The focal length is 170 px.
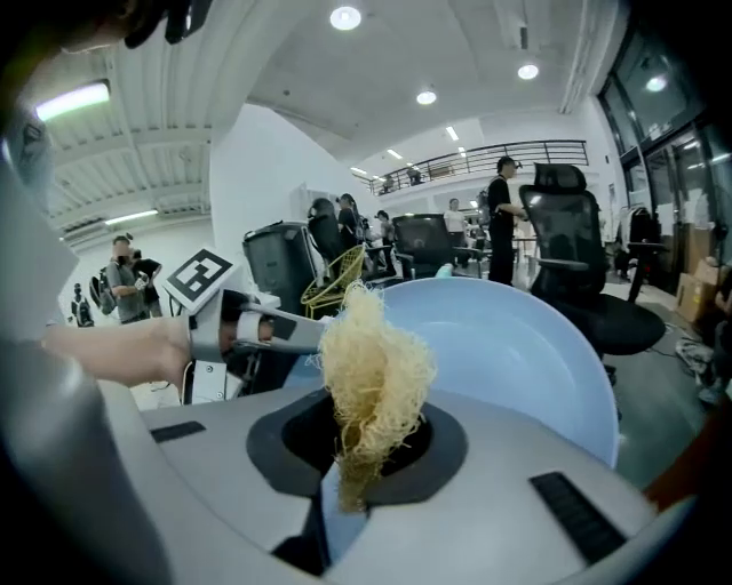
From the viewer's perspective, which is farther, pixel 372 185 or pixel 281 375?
pixel 372 185

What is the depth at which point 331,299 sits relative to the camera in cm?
102.9

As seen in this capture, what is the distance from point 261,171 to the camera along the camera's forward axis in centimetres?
200.6

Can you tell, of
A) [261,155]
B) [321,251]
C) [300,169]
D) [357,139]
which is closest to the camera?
[321,251]

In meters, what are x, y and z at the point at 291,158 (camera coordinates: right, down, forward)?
(-1.251, -2.282, 2.370)

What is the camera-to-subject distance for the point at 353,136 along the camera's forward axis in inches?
204.43

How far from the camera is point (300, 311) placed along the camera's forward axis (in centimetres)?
152.3

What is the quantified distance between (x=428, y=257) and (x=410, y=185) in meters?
5.247

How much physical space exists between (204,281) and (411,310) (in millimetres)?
203

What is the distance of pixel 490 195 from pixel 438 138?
474.6cm

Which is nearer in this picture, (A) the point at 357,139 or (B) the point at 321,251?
(B) the point at 321,251

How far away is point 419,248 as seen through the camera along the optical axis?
1.331 m

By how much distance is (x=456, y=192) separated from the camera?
14.035ft

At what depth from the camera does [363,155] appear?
5782 millimetres

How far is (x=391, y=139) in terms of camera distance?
4830 millimetres

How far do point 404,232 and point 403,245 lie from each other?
0.116m

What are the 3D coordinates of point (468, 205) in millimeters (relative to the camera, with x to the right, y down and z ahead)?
(3031, -2560, 4305)

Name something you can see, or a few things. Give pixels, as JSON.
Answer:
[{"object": "plate", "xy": [515, 355]}, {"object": "sponge", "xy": [371, 383]}]
